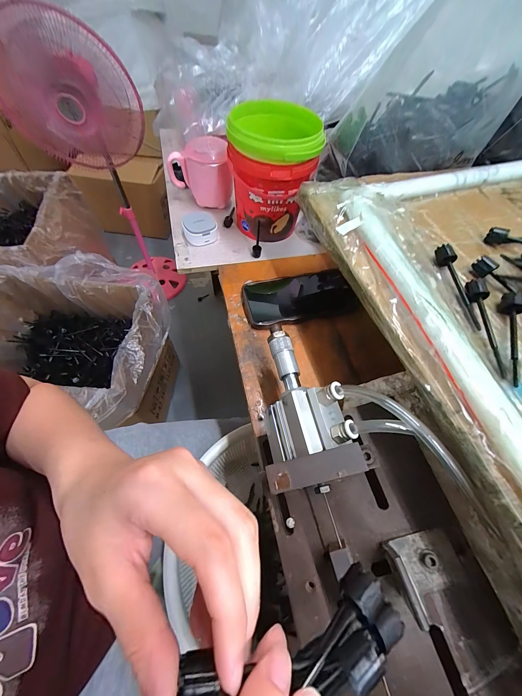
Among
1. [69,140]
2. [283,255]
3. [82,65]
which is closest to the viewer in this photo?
[283,255]

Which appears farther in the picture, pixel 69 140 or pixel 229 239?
pixel 69 140

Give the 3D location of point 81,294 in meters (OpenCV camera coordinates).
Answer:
(-0.512, -0.152, 0.744)

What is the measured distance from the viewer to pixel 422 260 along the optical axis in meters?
0.24

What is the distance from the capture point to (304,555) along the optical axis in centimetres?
22.1

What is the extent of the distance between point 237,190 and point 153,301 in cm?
40.8

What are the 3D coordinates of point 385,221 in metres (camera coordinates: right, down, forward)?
(0.124, -0.126, 0.260)

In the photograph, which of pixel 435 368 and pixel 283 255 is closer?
pixel 435 368

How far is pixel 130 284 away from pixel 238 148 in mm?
535

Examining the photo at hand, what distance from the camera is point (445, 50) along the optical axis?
0.37 m

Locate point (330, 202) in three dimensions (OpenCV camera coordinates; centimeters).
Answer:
(7.6, -16.0, 28.7)

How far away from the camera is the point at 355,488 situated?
9.18 inches

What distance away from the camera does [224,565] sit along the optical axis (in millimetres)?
104

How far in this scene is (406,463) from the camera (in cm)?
23.9

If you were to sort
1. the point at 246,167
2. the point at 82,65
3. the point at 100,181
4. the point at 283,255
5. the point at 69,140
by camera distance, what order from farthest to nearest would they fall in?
1. the point at 100,181
2. the point at 69,140
3. the point at 82,65
4. the point at 283,255
5. the point at 246,167

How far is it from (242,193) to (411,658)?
1.723 feet

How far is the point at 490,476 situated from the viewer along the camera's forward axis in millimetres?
157

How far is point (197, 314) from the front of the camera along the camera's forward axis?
4.228 ft

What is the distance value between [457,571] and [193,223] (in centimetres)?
51.0

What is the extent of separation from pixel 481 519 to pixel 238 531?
0.734ft

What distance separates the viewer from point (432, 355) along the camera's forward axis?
190 millimetres

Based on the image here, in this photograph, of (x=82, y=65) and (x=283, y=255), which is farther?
(x=82, y=65)

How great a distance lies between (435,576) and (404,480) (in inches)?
2.54
